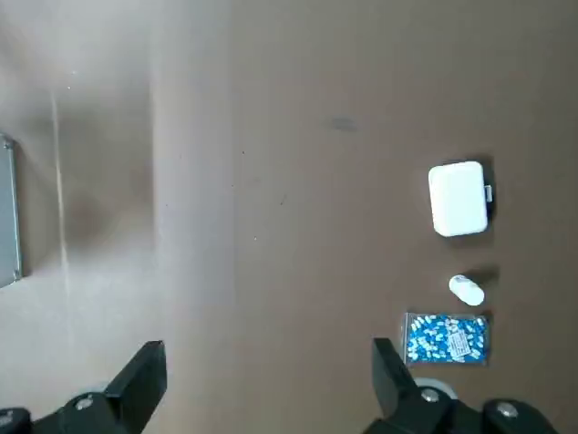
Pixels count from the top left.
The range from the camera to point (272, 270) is 0.586 m.
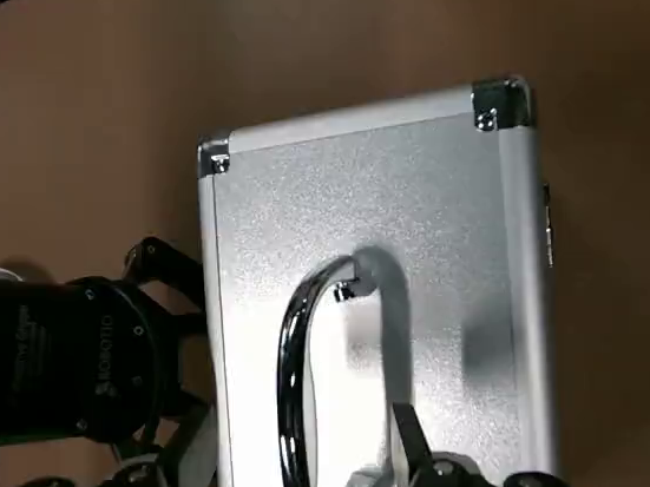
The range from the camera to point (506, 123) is 0.172 m.
